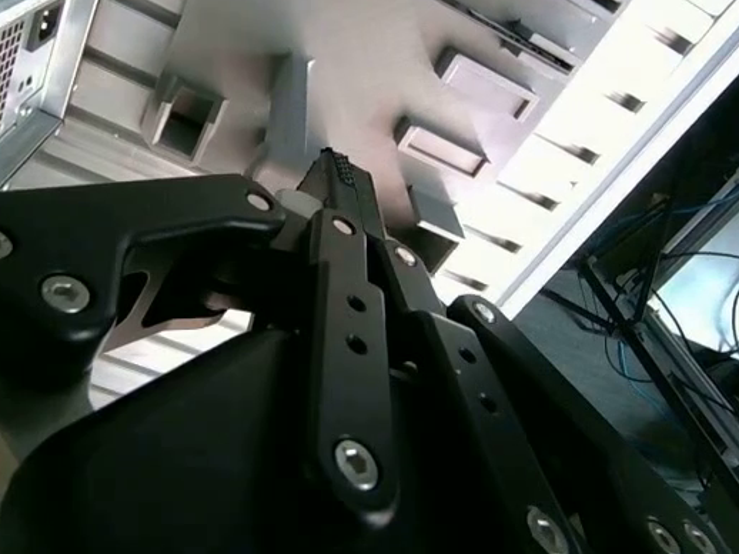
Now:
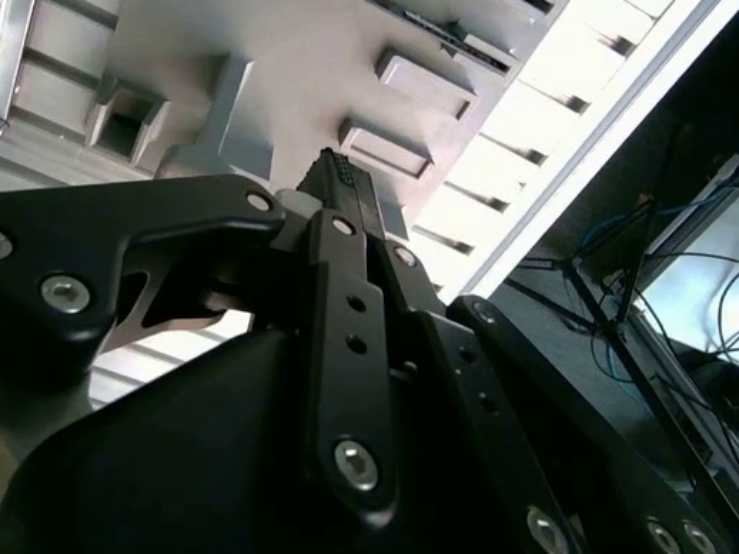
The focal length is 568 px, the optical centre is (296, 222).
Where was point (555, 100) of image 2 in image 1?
[610, 99]
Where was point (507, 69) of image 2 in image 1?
[570, 67]
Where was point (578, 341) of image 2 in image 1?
[591, 341]
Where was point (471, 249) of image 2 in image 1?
[519, 247]
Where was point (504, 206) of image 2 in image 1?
[554, 204]
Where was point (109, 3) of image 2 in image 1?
[172, 2]
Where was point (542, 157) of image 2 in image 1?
[595, 156]
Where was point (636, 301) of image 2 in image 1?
[651, 301]
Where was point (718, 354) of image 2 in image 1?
[731, 354]
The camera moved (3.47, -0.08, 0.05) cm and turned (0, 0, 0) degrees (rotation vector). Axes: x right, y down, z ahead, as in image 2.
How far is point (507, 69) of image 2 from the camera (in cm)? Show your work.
In image 1: (570, 67)
Lens distortion: small
With the camera's turn undone = (570, 67) rotated by (0, 0, 0) degrees = (570, 67)
Disparity in x = 570 - 507 = 63 px
Pixels from centre = 570 - 296 = 274 px
Depth = (focal length * move right - pixels from centre * move ahead) / disparity = (568 * 3.47 - 274 * 0.05) / 63 = (1970.96 - 13.7) / 63 = 1957.26 / 63 = 31.1 cm
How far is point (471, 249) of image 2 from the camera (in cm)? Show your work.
In image 1: (519, 247)
Lens distortion: small
With the camera's turn undone = (519, 247) rotated by (0, 0, 0) degrees = (519, 247)
Disparity in x = 519 - 471 = 48 px
Pixels from centre = 519 - 296 = 223 px
Depth = (focal length * move right - pixels from centre * move ahead) / disparity = (568 * 3.47 - 223 * 0.05) / 48 = (1970.96 - 11.15) / 48 = 1959.81 / 48 = 40.8 cm
